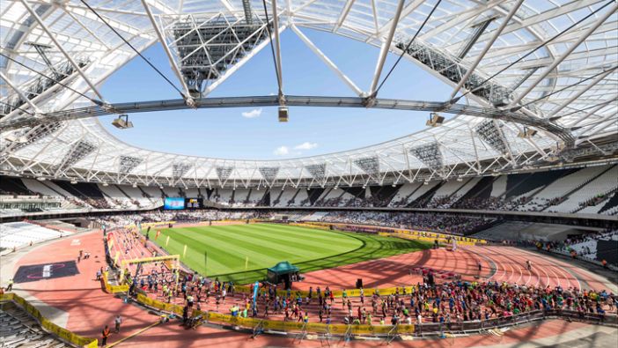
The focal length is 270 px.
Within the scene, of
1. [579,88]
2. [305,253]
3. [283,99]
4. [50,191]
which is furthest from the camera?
[50,191]

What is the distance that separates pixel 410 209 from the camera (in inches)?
2426

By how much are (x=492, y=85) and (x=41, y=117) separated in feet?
84.7

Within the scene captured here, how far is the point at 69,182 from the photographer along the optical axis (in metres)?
61.8

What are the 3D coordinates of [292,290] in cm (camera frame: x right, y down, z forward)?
(-117, 833, 1923)

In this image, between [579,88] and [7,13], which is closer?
[7,13]

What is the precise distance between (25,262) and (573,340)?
41801 mm

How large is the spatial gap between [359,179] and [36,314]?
66.1 metres

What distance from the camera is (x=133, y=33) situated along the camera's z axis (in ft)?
57.4

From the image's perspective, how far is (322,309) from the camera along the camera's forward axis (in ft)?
54.4

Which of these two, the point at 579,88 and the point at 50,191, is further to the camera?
the point at 50,191

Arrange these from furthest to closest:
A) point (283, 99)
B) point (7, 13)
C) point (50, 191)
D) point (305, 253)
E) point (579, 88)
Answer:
1. point (50, 191)
2. point (305, 253)
3. point (579, 88)
4. point (7, 13)
5. point (283, 99)

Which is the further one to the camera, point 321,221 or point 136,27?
point 321,221

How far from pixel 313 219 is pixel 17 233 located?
54.1 meters

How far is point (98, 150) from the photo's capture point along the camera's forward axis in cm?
4772

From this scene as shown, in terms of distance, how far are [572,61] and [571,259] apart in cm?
2361

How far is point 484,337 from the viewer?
521 inches

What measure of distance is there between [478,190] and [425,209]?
10699 mm

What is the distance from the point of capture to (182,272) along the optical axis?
908 inches

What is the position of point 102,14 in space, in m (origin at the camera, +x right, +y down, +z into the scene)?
(-12.01, -9.27, 15.62)

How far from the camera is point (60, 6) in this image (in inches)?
436

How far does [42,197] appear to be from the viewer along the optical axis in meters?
50.8

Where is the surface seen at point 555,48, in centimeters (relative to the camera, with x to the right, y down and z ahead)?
(1526, -775, 1664)
